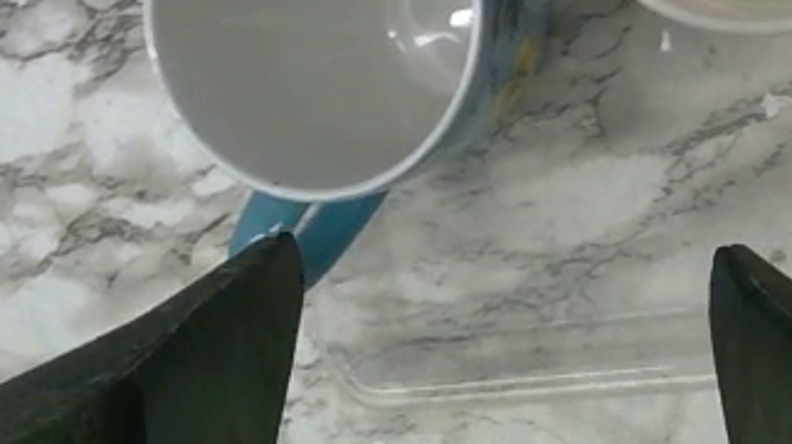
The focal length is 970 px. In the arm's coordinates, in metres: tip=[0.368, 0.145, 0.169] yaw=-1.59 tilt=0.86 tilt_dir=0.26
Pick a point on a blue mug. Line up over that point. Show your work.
Blue mug: at (346, 11)
Spot straight below the gripper: (679, 181)
Error right in the picture: about -0.089 m
Error up in the picture: about 0.051 m
Picture right, in the arm's axes = (cos(yaw), sin(yaw)) = (cos(-1.59), sin(-1.59)) = (-0.019, -1.000)
Picture up, in the arm's axes = (-sin(yaw), cos(yaw)) = (1.000, -0.019)
Move = error right * picture right + error up * picture up = -0.089 * (-0.019, -1.000) + 0.051 * (1.000, -0.019) = (0.053, 0.088) m
New position = tip + move = (0.368, 0.145) + (0.053, 0.088) = (0.421, 0.233) m
Length of the move = sqrt(0.053^2 + 0.088^2) = 0.103 m
Lined up before moving (within 0.02 m)? 0.103 >= 0.02, so no
